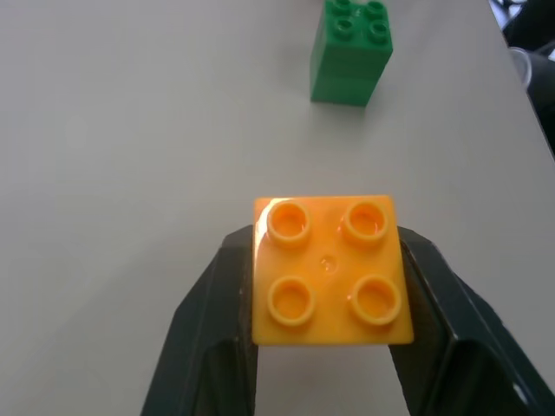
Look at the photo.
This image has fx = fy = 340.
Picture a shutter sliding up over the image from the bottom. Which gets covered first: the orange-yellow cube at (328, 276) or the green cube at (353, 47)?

the orange-yellow cube

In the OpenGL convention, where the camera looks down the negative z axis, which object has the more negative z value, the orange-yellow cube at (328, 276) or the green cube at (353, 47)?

the green cube

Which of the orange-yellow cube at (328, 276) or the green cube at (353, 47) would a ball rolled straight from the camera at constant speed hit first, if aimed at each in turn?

the orange-yellow cube

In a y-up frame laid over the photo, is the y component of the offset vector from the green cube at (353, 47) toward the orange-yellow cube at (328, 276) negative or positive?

negative

